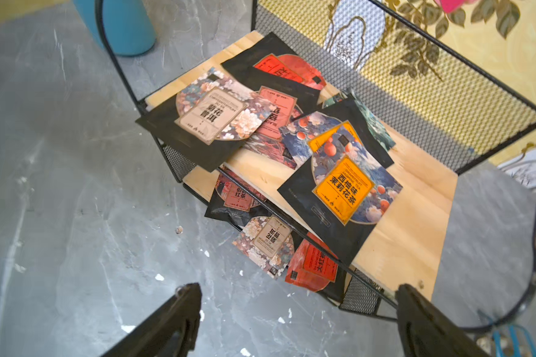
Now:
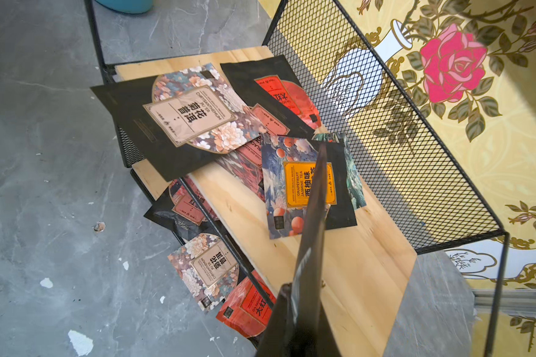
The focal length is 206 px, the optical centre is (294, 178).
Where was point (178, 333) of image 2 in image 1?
[259, 295]
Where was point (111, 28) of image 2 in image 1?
[134, 72]
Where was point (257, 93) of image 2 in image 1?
[259, 77]
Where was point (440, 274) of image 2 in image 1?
[503, 196]
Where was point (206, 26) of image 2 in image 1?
[203, 36]
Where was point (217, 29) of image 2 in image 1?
[212, 34]
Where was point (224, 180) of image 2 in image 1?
[253, 159]
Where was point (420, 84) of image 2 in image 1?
out of view
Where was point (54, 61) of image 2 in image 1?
[106, 117]
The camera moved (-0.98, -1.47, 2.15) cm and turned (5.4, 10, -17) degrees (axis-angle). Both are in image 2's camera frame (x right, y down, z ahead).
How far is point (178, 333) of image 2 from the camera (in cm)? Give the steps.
Match in image 1: (259, 295)
Lens distortion: small, but non-square pixels can throw off triangulation
Depth ≈ 23.6 cm
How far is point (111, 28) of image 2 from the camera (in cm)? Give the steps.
Match in image 1: (134, 72)
Lens distortion: small, but non-square pixels can throw off triangulation
Depth ≈ 32.7 cm
